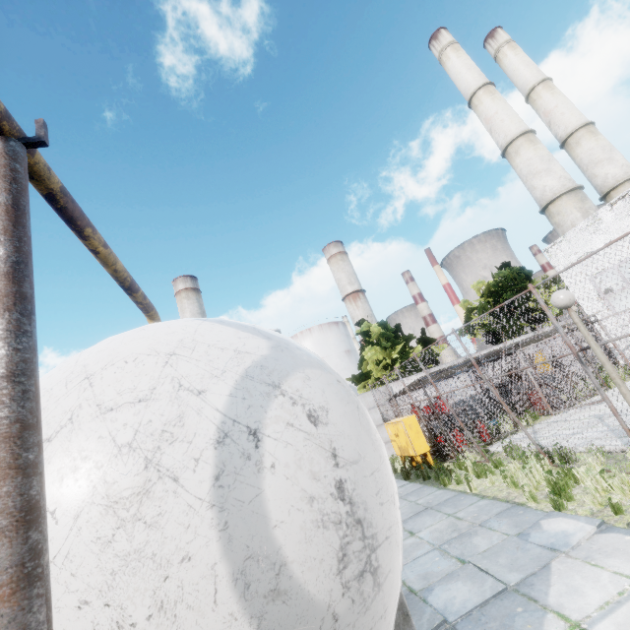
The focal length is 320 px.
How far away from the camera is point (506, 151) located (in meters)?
26.5

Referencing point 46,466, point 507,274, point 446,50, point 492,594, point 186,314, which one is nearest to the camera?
point 46,466

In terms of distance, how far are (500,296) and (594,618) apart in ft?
86.6

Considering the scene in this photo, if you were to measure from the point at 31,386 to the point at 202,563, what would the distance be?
102 cm

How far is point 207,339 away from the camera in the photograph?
7.40ft

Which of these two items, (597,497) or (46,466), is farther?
(597,497)

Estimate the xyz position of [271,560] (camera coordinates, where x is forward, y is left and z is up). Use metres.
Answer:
(1.49, 0.21, -1.16)

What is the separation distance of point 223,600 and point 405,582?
5.52 meters

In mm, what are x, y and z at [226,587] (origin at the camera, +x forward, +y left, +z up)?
(1385, 387, -1197)

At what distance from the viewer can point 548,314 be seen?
262 inches

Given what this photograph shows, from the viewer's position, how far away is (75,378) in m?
1.95

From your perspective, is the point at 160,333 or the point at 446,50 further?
the point at 446,50

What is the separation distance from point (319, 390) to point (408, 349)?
1916 cm

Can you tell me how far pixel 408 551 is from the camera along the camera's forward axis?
635cm

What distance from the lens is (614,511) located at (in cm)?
500

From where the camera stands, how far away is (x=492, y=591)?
432 cm

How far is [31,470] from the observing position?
973 millimetres

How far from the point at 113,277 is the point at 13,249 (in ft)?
4.68

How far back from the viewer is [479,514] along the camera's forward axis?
6793mm

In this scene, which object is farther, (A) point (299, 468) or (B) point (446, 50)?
(B) point (446, 50)

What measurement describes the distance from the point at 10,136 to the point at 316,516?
7.74 feet

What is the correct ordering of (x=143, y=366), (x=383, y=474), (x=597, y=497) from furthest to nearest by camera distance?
(x=597, y=497) → (x=383, y=474) → (x=143, y=366)

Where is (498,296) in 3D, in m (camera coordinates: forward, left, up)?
(26.17, -15.25, 1.51)
